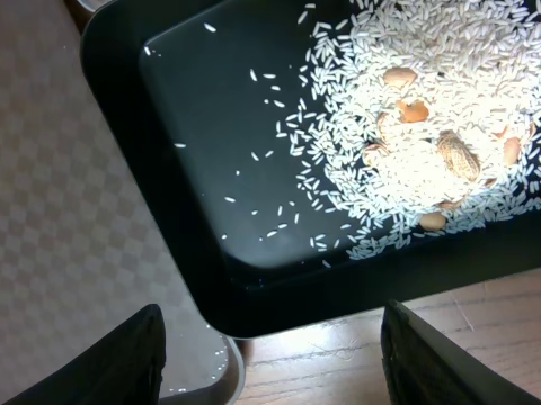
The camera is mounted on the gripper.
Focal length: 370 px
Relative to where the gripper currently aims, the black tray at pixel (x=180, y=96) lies 5.1 cm to the left and 3.8 cm up.
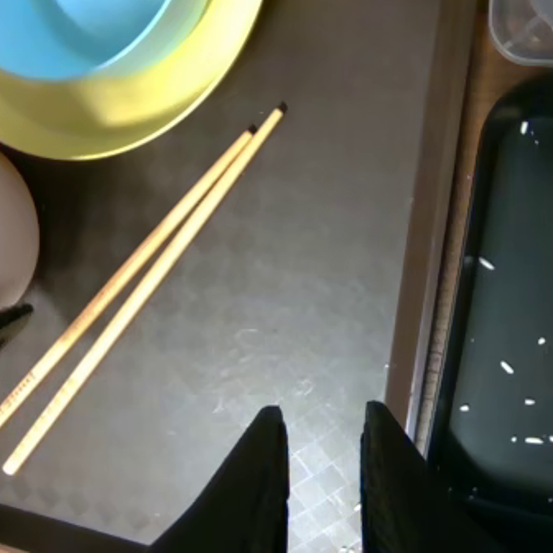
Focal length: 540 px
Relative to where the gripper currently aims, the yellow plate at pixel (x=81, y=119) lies 11.2 cm to the left and 2.4 cm up.
